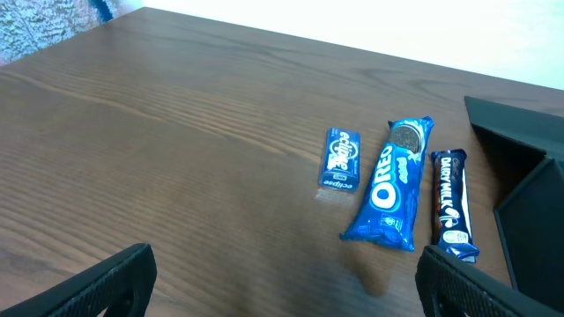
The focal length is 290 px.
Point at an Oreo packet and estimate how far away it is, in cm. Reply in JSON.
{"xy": [382, 224], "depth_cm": 23.4}
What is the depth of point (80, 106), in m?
0.370
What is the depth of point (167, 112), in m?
0.374
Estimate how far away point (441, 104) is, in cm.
44.1
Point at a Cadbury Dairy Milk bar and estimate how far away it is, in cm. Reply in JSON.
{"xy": [453, 228], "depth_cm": 24.8}
